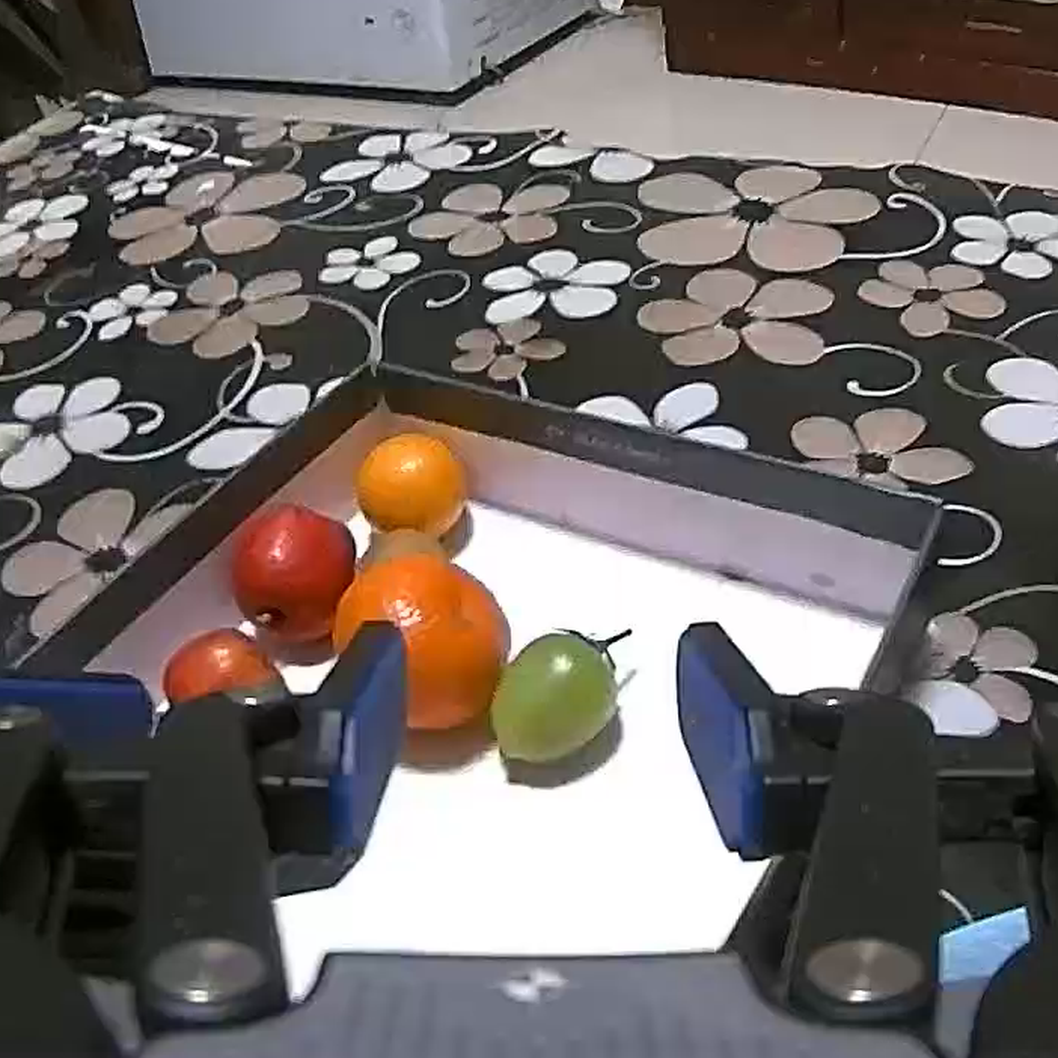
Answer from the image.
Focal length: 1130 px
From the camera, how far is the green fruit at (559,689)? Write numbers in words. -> two hundred thirty-nine millimetres
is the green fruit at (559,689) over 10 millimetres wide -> yes
